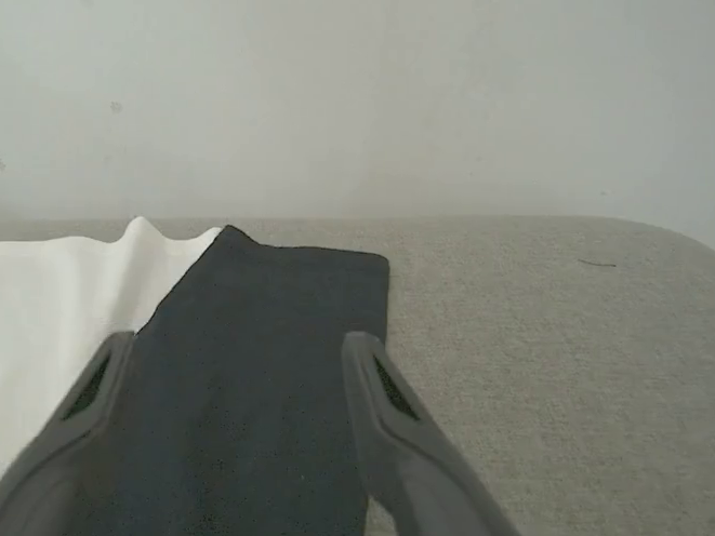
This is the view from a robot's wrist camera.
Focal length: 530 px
foreground pick, the point at [623, 2] vs the point at [365, 385] = the point at [365, 385]
depth offset the point at [388, 225] relative to the point at [374, 271] = 75 millimeters
lens-to-white wall located at [247, 55] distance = 421 millimeters
the point at [606, 7] depth estimate = 432 millimeters
spatial distance the white wall located at [247, 55] to the point at [623, 2] = 278 millimeters
measured depth of the point at [190, 160] = 468 millimeters
the point at [132, 272] depth estimate = 271 millimeters
